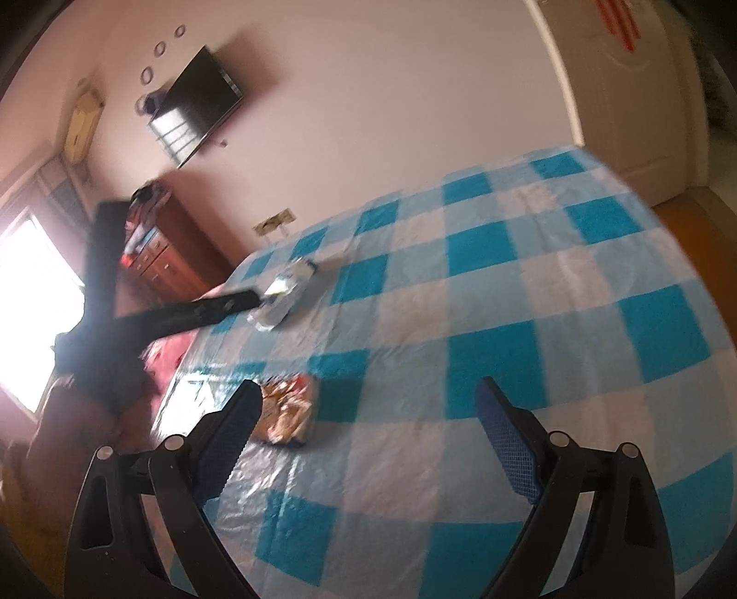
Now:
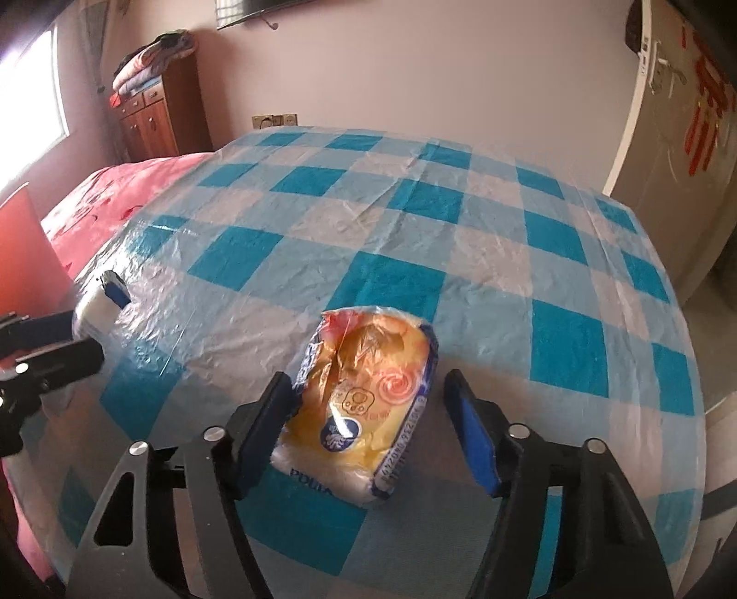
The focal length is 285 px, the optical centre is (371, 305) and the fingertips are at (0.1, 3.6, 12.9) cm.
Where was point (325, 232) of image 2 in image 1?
[290, 348]
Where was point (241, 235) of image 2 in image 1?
[243, 370]
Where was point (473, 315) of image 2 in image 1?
[391, 378]
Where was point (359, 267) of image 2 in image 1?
[311, 371]
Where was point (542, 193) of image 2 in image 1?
[468, 201]
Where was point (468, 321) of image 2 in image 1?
[387, 386]
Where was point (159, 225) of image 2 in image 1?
[195, 375]
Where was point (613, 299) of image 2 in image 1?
[553, 280]
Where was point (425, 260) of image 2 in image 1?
[355, 343]
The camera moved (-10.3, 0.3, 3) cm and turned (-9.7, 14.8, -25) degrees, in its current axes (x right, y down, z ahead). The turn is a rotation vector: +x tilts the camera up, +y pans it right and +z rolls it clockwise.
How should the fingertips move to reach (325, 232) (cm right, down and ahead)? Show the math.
In image 1: (290, 348)
Lens distortion: small
Without the rotation = (290, 348) rotated by (9.7, -14.8, 25) degrees = (203, 243)
Disparity in x = 203 - 325 = -122 px
Pixels from centre = 203 - 371 = -168 px
Depth = (focal length × move right - pixels from centre × move ahead) / disparity = (285 × (-10.3) - (-168) × 3) / (-122) = (-2935.5 - (-504)) / (-122) = -2431.5 / (-122) = 19.9 cm
Right of the camera ≈ -3.3 cm
Down from the camera ≈ -5.3 cm
Offset = (right, down, depth) - fingertips = (-3.3, -5.3, 19.9) - (0.1, 3.6, 12.9) = (-3.4, -8.9, 7.0) cm
Between the fingers? no
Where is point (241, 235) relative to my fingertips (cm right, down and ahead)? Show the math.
In image 1: (243, 370)
Lens distortion: too large to triangulate
Estimated depth ≈ 19.5 cm
Right of the camera ≈ -9.9 cm
Down from the camera ≈ -5.3 cm
Offset = (right, down, depth) - fingertips = (-9.9, -5.3, 19.5) - (0.1, 3.6, 12.9) = (-10.0, -8.9, 6.6) cm
Between the fingers? no
